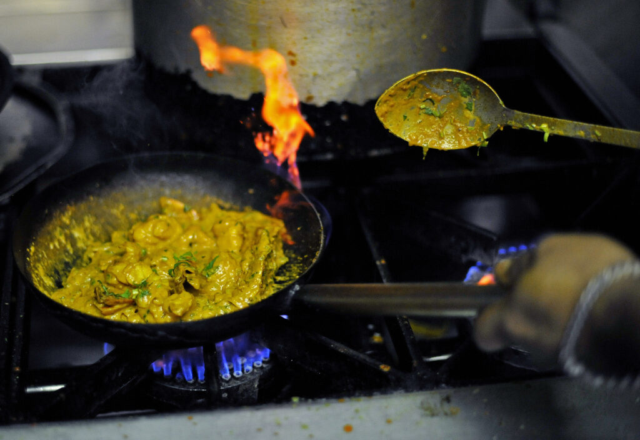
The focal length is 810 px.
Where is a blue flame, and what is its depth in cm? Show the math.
Pixel: (225, 354)
Endpoints: (151, 367), (270, 352)
Apparent size = √((270 − 151)² + (367 − 352)²) = 120 px
Physical size ≈ 9.6 cm
Distance from the camera = focal length × physical size ÷ apparent size = 810 × 9.6 ÷ 120 = 64.8 cm
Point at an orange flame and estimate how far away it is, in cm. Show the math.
Pixel: (273, 97)
Endpoints: (203, 25), (299, 187)
Apparent size = √((299 − 203)² + (187 − 25)²) = 188 px
Physical size ≈ 16.7 cm
Distance from the camera = focal length × physical size ÷ apparent size = 810 × 16.7 ÷ 188 = 72.0 cm
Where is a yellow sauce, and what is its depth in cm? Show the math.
Pixel: (179, 266)
Endpoints: (52, 291), (281, 245)
Apparent size = √((281 − 52)² + (291 − 245)²) = 234 px
Physical size ≈ 19.4 cm
Distance from the camera = focal length × physical size ÷ apparent size = 810 × 19.4 ÷ 234 = 67.2 cm
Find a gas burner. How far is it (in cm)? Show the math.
Pixel: (225, 378)
Endpoints: (151, 384), (274, 364)
Apparent size = √((274 − 151)² + (384 − 364)²) = 125 px
Physical size ≈ 9.9 cm
Distance from the camera = focal length × physical size ÷ apparent size = 810 × 9.9 ÷ 125 = 64.2 cm
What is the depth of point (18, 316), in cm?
63.6
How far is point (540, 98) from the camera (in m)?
0.895
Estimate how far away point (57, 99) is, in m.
0.840
